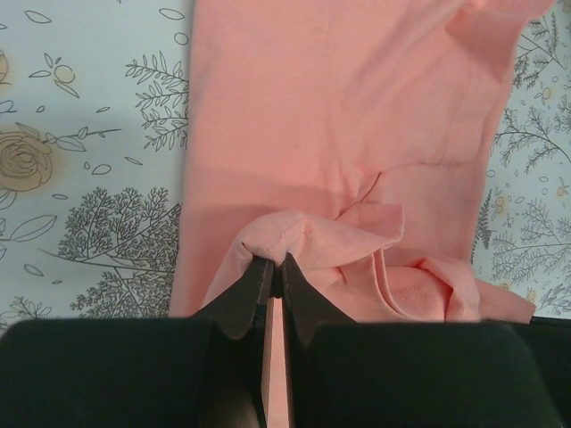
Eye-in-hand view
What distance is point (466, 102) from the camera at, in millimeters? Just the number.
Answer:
224
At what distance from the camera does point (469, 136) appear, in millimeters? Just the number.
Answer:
234
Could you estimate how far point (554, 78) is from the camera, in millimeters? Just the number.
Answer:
275
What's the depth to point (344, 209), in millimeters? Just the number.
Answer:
210
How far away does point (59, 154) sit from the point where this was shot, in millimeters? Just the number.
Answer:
158
